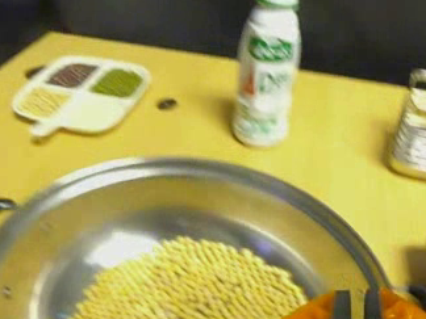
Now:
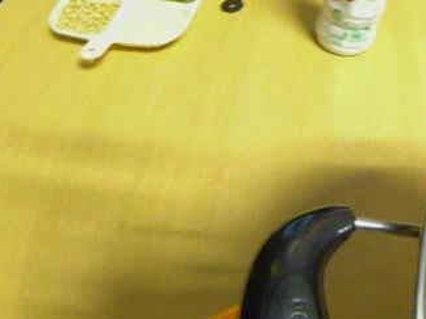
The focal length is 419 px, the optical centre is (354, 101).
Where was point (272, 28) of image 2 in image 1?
[198, 123]
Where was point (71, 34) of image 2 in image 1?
[28, 116]
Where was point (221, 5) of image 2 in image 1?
[157, 103]
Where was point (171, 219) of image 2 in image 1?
hidden
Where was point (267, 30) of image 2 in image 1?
[193, 125]
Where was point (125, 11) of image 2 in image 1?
[74, 101]
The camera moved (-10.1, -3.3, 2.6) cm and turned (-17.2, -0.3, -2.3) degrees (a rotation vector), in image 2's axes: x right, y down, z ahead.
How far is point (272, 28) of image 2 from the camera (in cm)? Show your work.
Match in image 1: (198, 123)
Lens distortion: too large to triangulate
Estimated depth ≈ 45.4 cm
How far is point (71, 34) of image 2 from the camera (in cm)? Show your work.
Match in image 1: (28, 116)
Lens distortion: too large to triangulate
Estimated depth ≈ 35.0 cm
